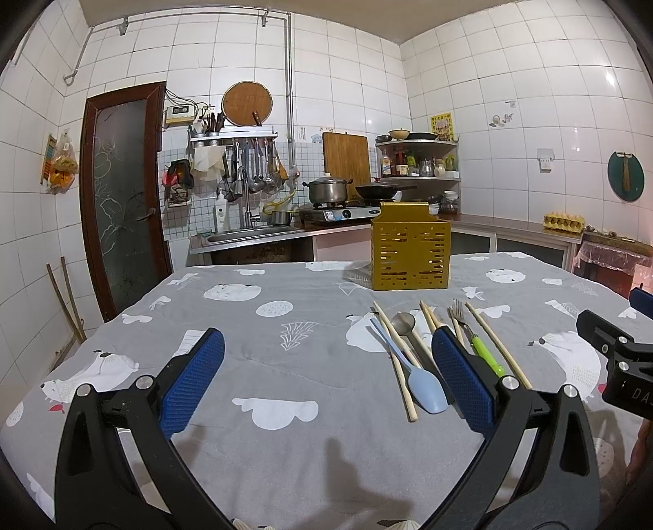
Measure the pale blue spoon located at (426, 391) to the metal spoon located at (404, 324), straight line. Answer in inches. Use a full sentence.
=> Measured in 3D, the distance from the pale blue spoon located at (426, 391) to the metal spoon located at (404, 324) is 5.2 in.
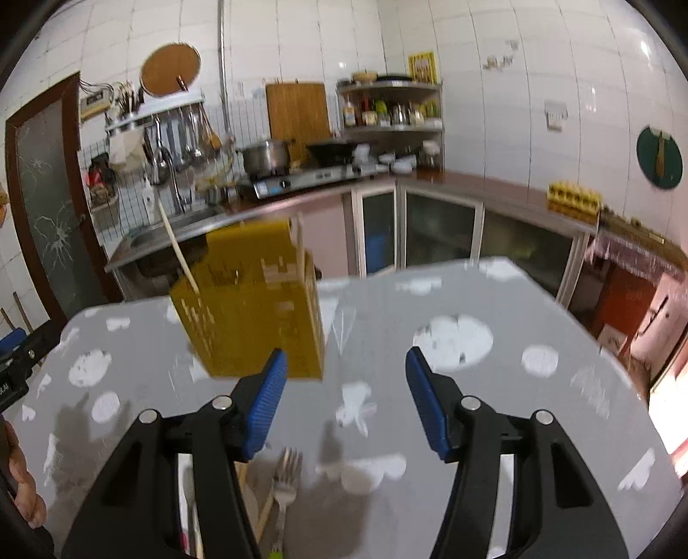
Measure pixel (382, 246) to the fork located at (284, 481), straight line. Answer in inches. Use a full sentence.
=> Measured in 3D, the distance from pixel (382, 246) to the fork located at (284, 481) is 58.4 in.
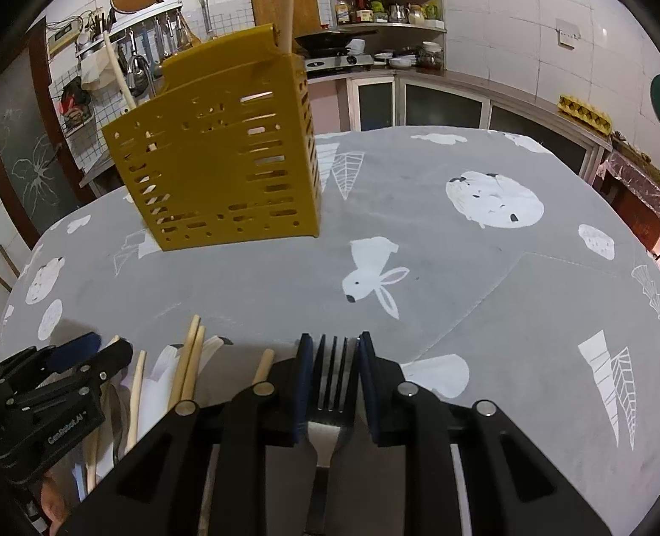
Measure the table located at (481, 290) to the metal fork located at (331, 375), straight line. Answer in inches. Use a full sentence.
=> Measured in 3D, the distance from the table located at (481, 290) to the metal fork located at (331, 375) is 4.1 in.
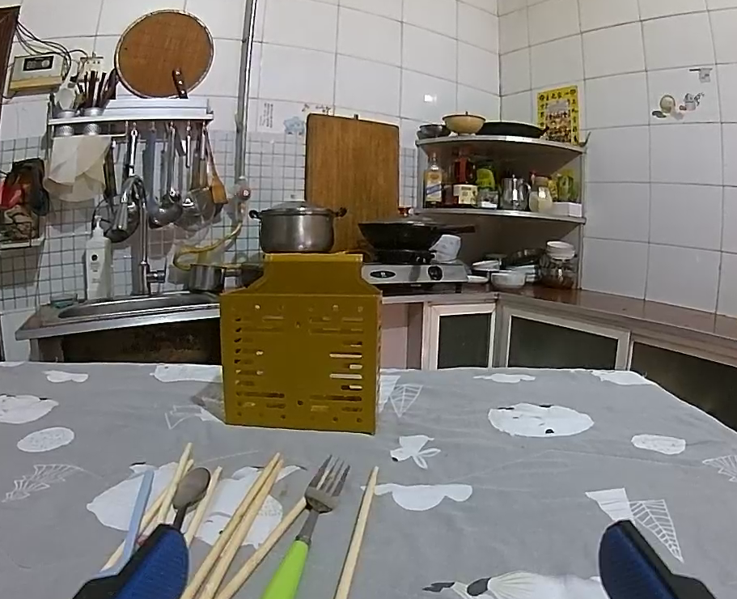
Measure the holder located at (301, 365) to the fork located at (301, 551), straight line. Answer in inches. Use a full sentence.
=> Measured in 3D, the distance from the holder located at (301, 365) to the fork located at (301, 551) is 8.7 in.
